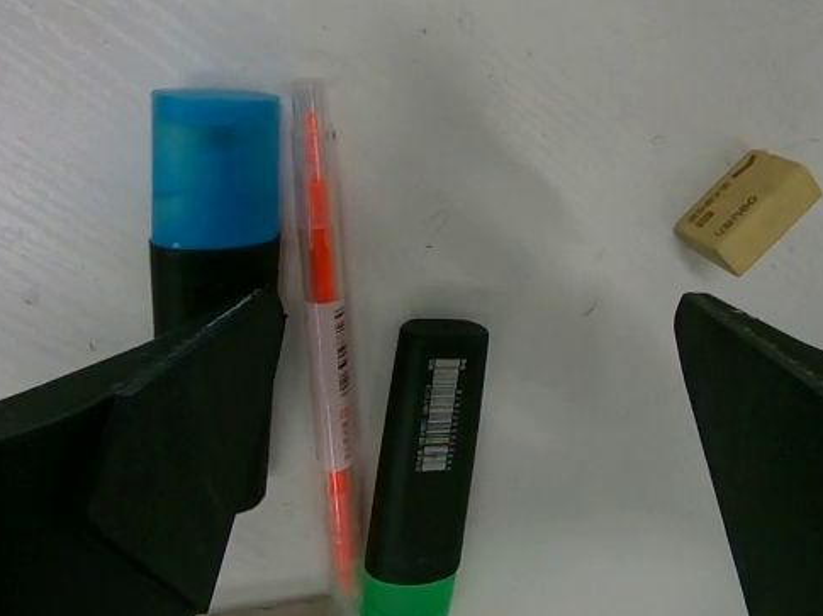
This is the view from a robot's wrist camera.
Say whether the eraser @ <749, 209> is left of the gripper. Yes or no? No.
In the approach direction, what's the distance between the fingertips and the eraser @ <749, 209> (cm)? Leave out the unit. 3.3
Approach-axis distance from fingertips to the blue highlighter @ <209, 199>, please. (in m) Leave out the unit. 0.011
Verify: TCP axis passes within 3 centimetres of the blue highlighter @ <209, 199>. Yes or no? No.
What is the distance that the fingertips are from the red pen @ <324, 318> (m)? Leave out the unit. 0.039
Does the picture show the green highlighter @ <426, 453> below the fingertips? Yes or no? Yes.
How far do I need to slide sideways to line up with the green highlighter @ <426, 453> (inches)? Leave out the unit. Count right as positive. -0.5
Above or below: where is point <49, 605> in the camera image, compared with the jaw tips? Below.
